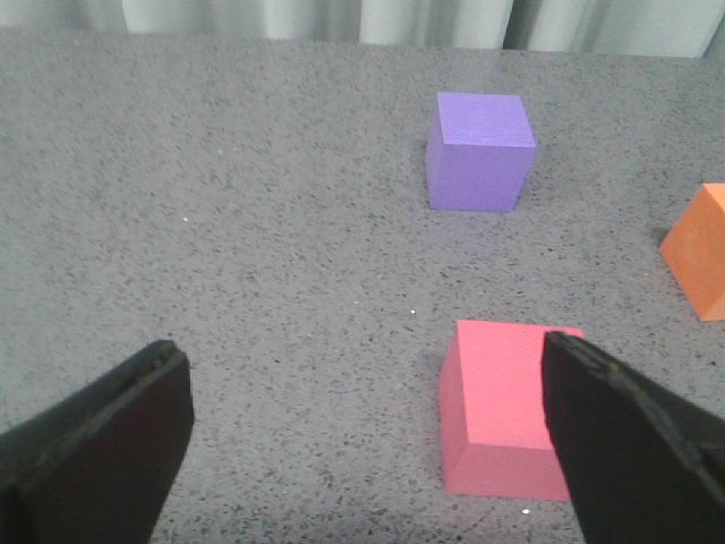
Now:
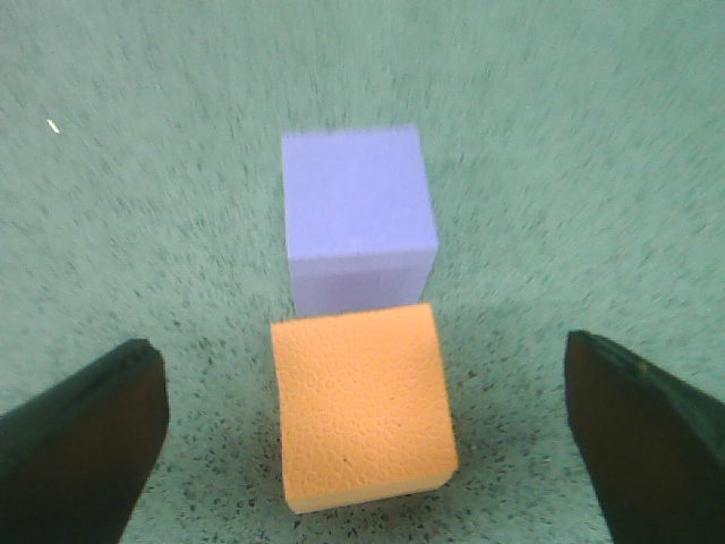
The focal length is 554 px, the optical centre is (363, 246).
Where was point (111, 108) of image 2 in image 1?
[308, 96]
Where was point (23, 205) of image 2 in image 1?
[256, 138]
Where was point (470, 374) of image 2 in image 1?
[547, 250]
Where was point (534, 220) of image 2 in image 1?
[589, 178]
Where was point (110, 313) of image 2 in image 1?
[312, 195]
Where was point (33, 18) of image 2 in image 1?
[256, 48]
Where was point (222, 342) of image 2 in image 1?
[383, 217]
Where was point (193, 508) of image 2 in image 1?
[368, 293]
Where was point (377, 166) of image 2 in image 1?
[496, 109]
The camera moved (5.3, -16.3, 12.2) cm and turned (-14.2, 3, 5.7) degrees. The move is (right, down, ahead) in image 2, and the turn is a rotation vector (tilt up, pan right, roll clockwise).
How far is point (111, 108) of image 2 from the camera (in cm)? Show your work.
Match in image 1: (308, 96)
Lens distortion: small
With the camera's turn undone = (308, 96) rotated by (14.2, -3, -5.7) degrees = (247, -58)
Parallax in y = -58 - 108 = -166 px
Pixels from centre = -58 - 246 = -304 px
Depth = (focal length * move down - pixels from centre * move ahead) / parallax = (554 * (-16.3) - (-304) * 12.2) / (-166) = (-9030.2 - (-3708.8)) / (-166) = -5321.4 / (-166) = 32.1 cm
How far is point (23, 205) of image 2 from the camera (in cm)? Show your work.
Match in image 1: (256, 138)
Lens distortion: small
With the camera's turn undone = (256, 138) rotated by (14.2, -3, -5.7) degrees = (197, -3)
Parallax in y = -3 - 205 = -208 px
Pixels from centre = -3 - 246 = -249 px
Depth = (focal length * move down - pixels from centre * move ahead) / parallax = (554 * (-16.3) - (-249) * 12.2) / (-208) = (-9030.2 - (-3037.8)) / (-208) = -5992.4 / (-208) = 28.8 cm
